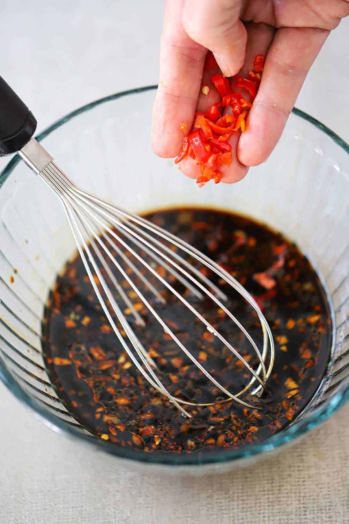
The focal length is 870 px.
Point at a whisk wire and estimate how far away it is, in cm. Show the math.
Pixel: (173, 262)
Edge pixels: (43, 168), (259, 390)
Apparent span = sqrt((259 - 43)**2 + (390 - 168)**2) = 310 px
Physical span ~ 14.0 cm
Distance from the camera = focal length * physical span / apparent span = 870 * 14.0 / 310 = 39.3 cm
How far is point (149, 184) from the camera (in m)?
0.487
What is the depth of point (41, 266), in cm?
45.3
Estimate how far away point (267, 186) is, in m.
0.473
